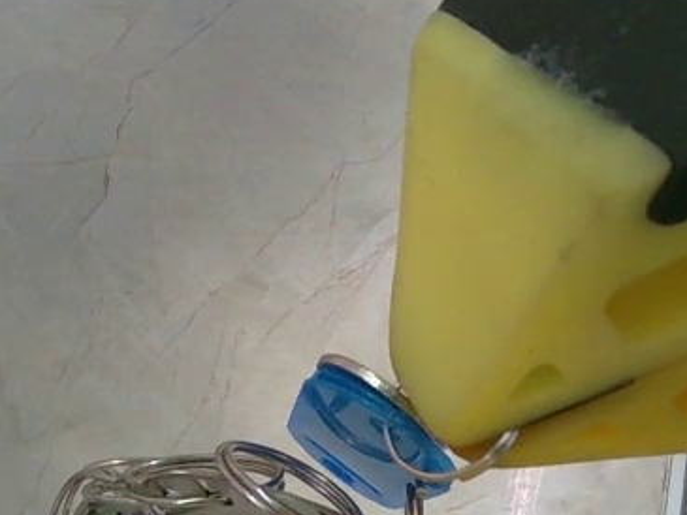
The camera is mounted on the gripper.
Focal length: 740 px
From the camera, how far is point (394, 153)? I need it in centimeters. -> 30.8 cm
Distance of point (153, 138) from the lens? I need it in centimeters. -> 28.6 cm
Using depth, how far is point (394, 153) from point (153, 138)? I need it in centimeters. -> 9.4 cm
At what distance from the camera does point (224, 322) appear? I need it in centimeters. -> 25.9 cm
